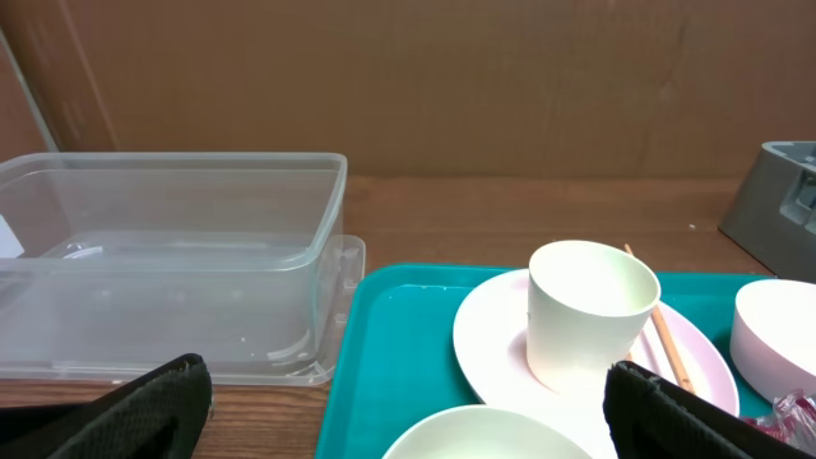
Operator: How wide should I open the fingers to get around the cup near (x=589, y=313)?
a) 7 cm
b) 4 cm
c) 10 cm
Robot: a
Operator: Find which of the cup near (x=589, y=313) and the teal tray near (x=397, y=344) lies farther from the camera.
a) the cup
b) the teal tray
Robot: b
